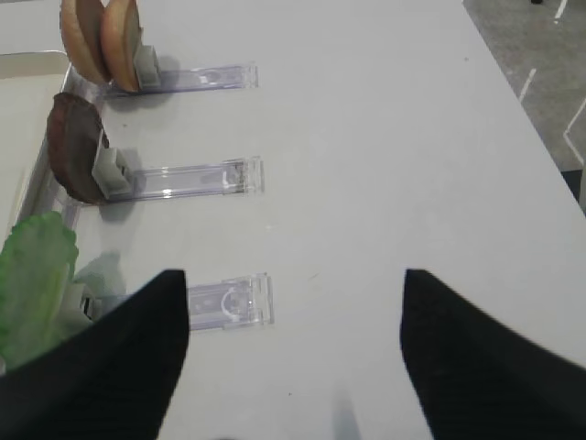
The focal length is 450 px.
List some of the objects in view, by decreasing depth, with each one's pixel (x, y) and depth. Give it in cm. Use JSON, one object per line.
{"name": "white tray", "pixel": [28, 82], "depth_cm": 51.1}
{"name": "clear plastic holder", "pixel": [245, 75], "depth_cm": 50.6}
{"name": "clear plastic holder", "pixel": [240, 175], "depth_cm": 41.7}
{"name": "clear plastic holder", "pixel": [246, 301], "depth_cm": 34.2}
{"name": "green toy lettuce", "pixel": [40, 309], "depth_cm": 27.8}

